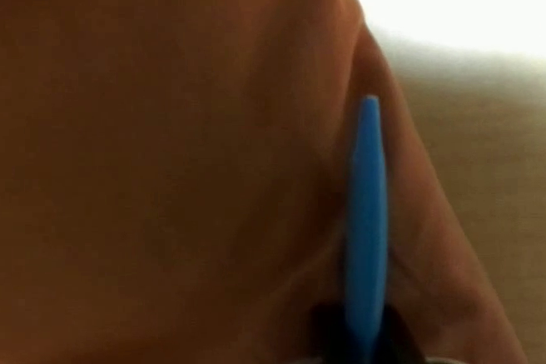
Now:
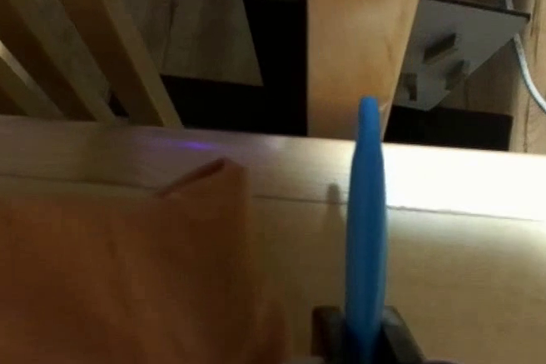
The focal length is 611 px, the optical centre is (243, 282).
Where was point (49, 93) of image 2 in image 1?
out of view
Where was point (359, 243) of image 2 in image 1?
moved
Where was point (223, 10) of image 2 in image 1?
out of view
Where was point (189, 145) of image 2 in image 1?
out of view
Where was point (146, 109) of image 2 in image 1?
out of view
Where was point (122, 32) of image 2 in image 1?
out of view
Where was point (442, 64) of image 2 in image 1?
out of view
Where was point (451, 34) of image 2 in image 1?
out of view
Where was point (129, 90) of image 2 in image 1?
out of view
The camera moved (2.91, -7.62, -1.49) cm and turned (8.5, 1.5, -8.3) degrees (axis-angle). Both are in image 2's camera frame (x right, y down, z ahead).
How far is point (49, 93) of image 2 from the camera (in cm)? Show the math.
In image 1: out of view, so can't triangulate
Depth ~ 33.0 cm
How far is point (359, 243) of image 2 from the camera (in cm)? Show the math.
In image 1: it moved, so can't triangulate
Depth ~ 14.9 cm
